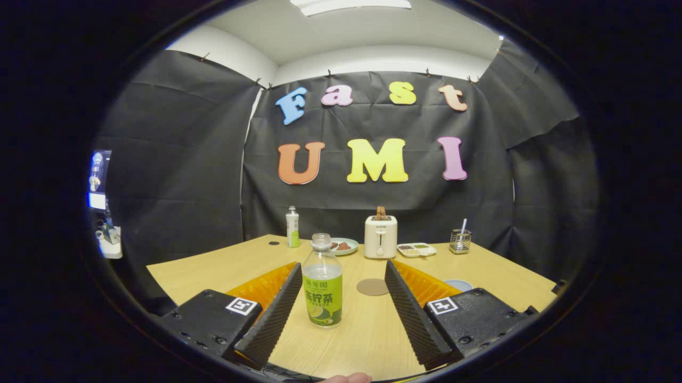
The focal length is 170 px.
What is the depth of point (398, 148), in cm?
91.1
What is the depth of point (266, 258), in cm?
54.7
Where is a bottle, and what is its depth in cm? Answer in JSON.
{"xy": [323, 278], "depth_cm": 19.9}
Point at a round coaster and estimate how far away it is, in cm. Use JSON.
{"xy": [373, 288], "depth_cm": 36.4}
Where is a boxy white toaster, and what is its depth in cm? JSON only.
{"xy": [380, 227], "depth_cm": 59.4}
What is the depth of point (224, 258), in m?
0.456
